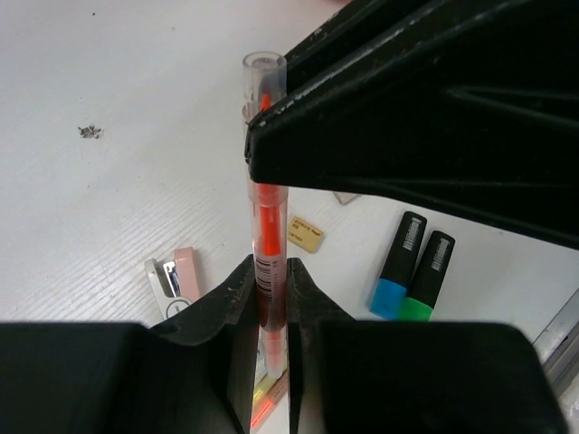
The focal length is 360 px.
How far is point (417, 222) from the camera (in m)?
0.34
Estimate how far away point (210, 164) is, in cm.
34.4
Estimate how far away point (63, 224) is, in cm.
31.9
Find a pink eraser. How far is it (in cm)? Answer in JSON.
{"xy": [187, 272], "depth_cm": 29.9}
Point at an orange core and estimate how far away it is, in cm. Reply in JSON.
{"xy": [269, 221], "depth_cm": 9.8}
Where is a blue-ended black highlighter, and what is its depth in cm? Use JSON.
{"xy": [398, 264], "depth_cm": 32.7}
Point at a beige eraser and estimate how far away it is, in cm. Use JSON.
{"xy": [307, 233], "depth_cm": 32.7}
